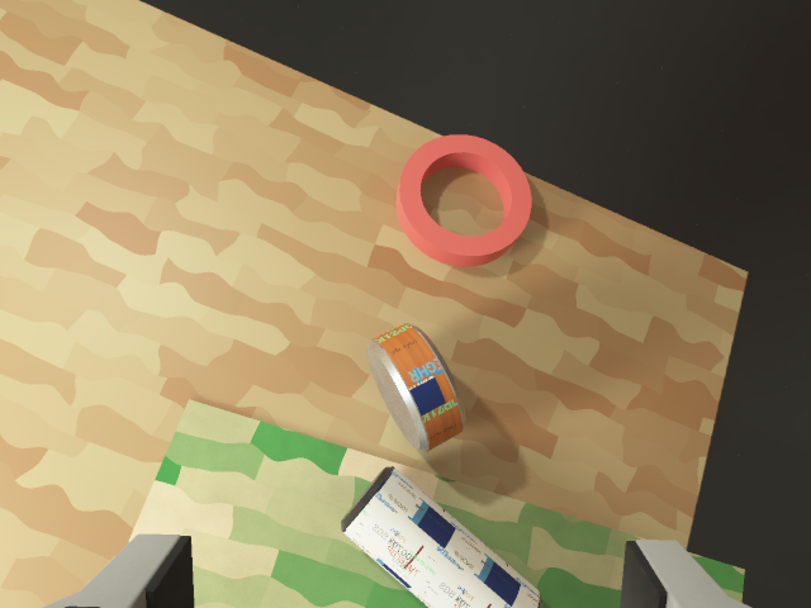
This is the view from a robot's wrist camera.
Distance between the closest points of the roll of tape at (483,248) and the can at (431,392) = 0.08 meters
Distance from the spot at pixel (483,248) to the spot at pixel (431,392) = 0.15 meters
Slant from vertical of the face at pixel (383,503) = 85°
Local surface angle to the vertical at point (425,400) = 70°
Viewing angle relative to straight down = 19°
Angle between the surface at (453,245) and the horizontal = 1°
